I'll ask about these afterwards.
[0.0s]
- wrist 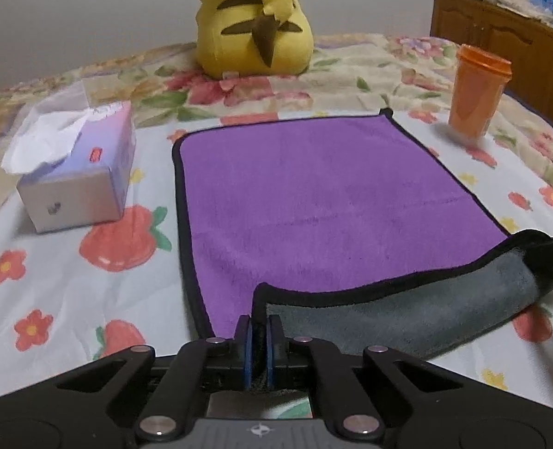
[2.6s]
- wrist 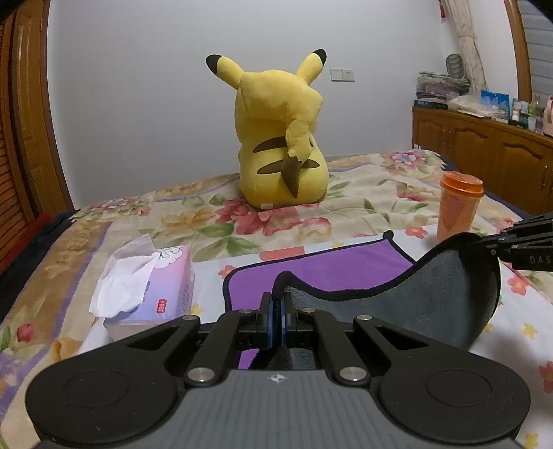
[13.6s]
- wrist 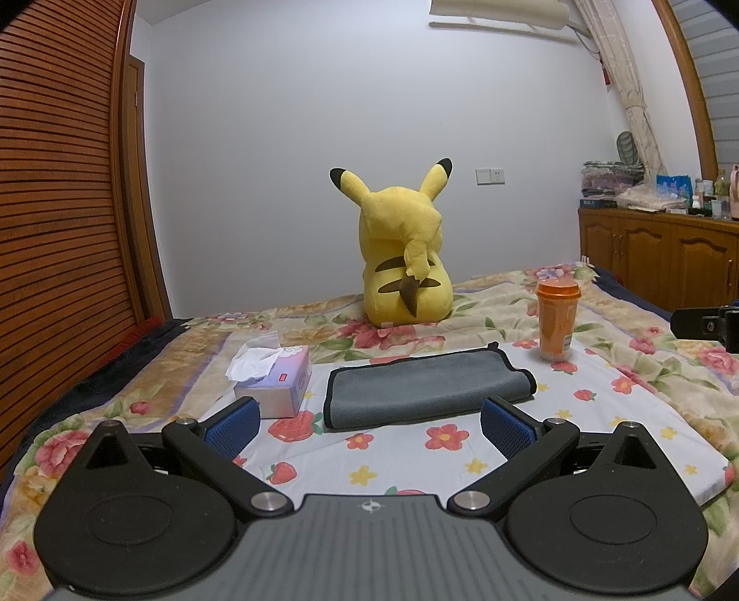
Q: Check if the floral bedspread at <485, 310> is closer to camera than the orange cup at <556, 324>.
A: no
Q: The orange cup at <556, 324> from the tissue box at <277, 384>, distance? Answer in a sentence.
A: Going straight from the orange cup at <556, 324> to the tissue box at <277, 384> covers 46.1 centimetres.
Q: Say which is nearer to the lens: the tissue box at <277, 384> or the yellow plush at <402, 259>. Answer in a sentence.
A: Between the tissue box at <277, 384> and the yellow plush at <402, 259>, the lens is nearest to the tissue box.
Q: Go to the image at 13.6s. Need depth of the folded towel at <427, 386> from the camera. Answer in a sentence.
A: The folded towel at <427, 386> has a depth from the camera of 51.3 centimetres.
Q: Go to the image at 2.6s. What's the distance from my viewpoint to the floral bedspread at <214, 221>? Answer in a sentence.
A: In camera coordinates, the floral bedspread at <214, 221> has a depth of 62.6 centimetres.
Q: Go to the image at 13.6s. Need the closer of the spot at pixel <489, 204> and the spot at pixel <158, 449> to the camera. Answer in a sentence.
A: Between the spot at pixel <489, 204> and the spot at pixel <158, 449>, the one more in the foreground is the spot at pixel <158, 449>.
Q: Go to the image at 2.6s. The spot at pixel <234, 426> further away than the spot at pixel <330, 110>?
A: no
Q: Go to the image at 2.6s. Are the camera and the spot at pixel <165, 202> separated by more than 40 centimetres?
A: yes
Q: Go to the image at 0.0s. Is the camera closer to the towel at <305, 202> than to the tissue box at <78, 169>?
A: no
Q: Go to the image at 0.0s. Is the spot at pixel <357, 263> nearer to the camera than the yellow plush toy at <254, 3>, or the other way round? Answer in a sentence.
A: Between the spot at pixel <357, 263> and the yellow plush toy at <254, 3>, the nearer to the camera turns out to be the spot at pixel <357, 263>.
